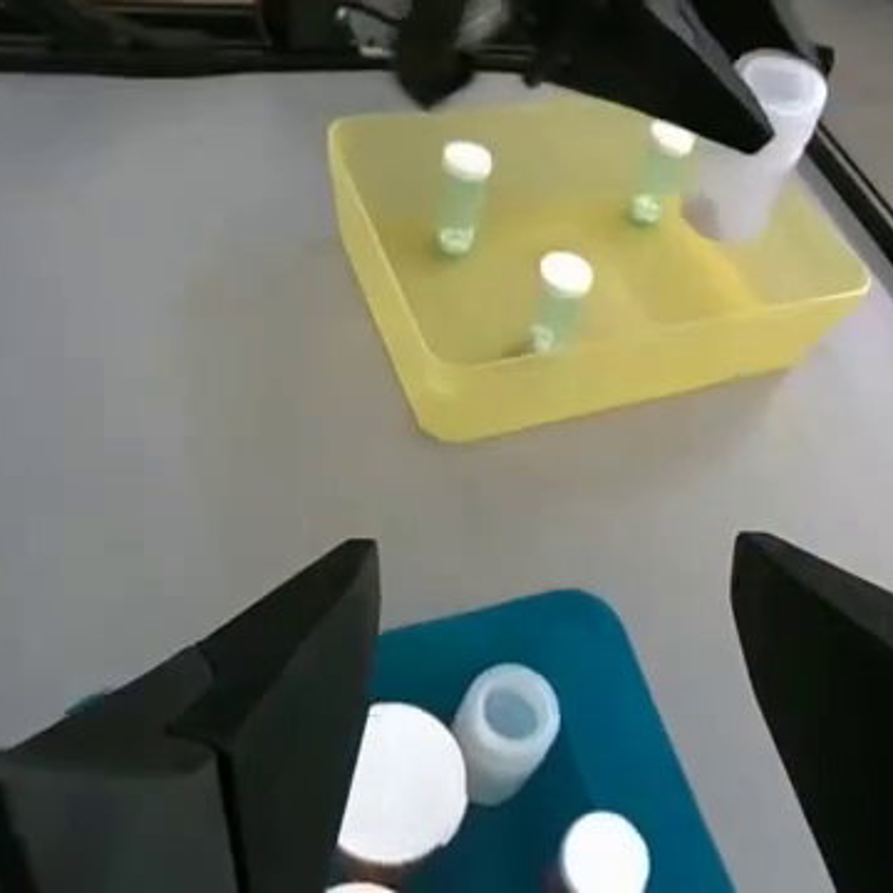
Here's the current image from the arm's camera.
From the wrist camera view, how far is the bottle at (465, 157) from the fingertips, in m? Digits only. 0.368
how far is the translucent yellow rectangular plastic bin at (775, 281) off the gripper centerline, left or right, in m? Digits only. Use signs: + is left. -0.151
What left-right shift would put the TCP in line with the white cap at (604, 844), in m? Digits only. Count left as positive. -0.021
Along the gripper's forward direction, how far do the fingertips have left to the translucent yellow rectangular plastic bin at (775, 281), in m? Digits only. 0.379
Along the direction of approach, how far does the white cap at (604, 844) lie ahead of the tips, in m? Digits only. 0.086
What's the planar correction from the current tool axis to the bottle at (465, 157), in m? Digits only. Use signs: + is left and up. [0.028, 0.046]
